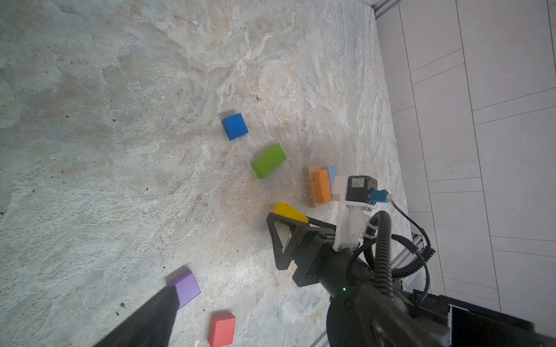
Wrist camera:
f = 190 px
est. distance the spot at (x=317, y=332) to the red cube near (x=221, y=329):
21.6 cm.
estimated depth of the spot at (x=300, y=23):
41.4 cm.
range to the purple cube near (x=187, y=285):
23.6 cm.
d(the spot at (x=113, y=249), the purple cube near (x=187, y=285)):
9.0 cm.
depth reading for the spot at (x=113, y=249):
21.1 cm.
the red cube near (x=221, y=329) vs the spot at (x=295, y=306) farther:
The spot at (x=295, y=306).
